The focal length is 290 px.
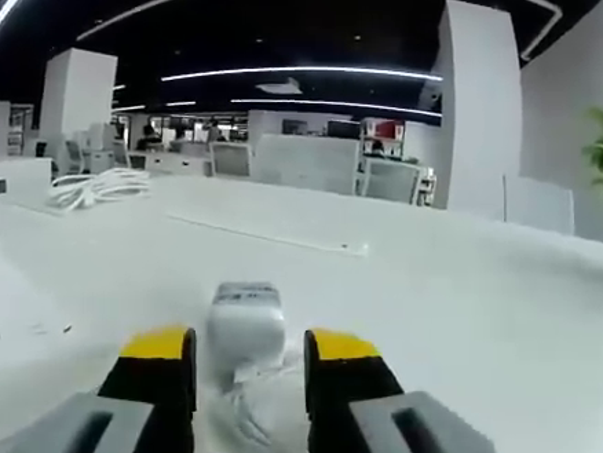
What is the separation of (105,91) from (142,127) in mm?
1038

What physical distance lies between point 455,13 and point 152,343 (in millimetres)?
2984

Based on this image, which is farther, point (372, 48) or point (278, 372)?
point (372, 48)

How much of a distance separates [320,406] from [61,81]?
16.330 ft

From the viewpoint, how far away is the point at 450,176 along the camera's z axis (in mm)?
2063

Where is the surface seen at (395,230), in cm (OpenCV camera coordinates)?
(17.0, 0.9, 50.5)

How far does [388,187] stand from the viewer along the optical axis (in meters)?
2.19

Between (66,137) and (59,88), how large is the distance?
85.7 cm

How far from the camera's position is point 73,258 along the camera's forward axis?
8.42 inches

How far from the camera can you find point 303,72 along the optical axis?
429.5cm

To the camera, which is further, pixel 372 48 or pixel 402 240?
pixel 372 48

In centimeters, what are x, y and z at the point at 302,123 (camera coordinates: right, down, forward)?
(4.8, -176.5, 479.0)

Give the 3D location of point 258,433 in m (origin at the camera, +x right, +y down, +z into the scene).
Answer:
(-0.013, 0.085, 0.097)

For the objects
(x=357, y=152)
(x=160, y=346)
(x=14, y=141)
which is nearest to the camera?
(x=160, y=346)

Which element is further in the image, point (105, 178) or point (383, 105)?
point (383, 105)

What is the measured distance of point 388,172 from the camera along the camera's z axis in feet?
7.14

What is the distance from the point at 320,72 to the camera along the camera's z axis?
13.913 ft

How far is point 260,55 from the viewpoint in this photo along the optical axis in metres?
4.00

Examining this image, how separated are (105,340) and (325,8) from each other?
365.3 cm

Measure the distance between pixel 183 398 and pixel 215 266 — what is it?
20.2 centimetres

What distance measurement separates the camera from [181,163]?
258.3 centimetres

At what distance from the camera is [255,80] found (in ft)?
14.89

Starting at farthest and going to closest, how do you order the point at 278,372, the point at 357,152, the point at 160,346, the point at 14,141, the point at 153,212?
the point at 14,141
the point at 357,152
the point at 153,212
the point at 278,372
the point at 160,346
